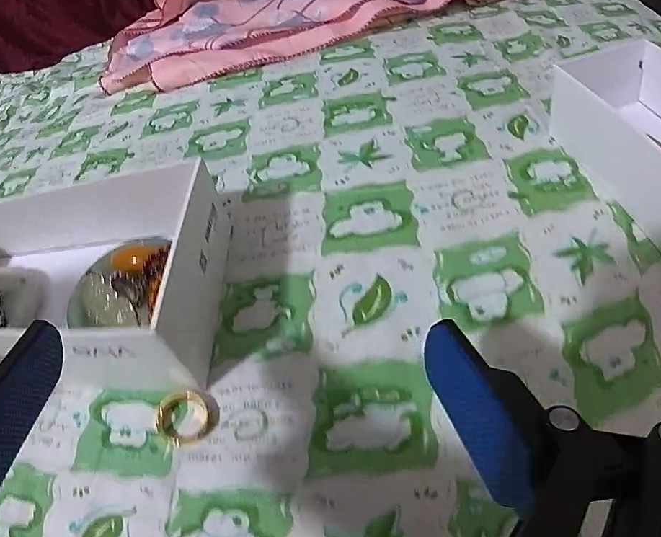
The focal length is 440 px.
Distance of the white jewelry box at (189,250) from the lens, in cm? 16.5
Looking at this photo, is the spot at (28,481) farther from the camera than the spot at (615,189)? No
Work out how far the spot at (564,141) is from the camera's viewpoint. Measure in cm. 21.5
Between the spot at (480,412) and the spot at (414,266), which is at greater depth? spot at (414,266)
The white jewelry box at (189,250) to the spot at (414,266), how far, in cm? 9.3
Say how far the spot at (615,189) is from the spot at (523,274). Measure in cm. 7.4
Along the viewing direction, how far away is the spot at (196,197), in cm? 17.9
